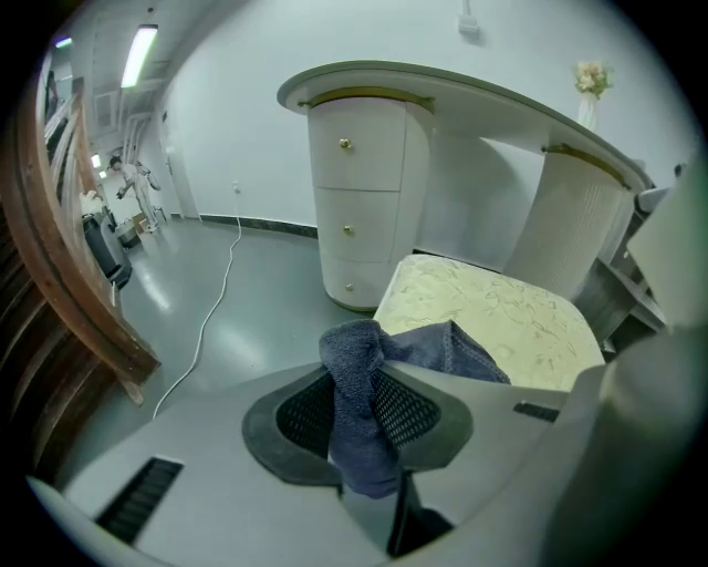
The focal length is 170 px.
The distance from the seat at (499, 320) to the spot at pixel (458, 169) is 0.817 m.
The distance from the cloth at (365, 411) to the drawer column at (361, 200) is 0.434 m.
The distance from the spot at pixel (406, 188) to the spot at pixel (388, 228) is 0.121 m.
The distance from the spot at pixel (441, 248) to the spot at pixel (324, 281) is 0.686 m.
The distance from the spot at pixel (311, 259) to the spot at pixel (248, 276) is 0.389 m.
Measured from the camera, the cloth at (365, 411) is 0.096 m away.
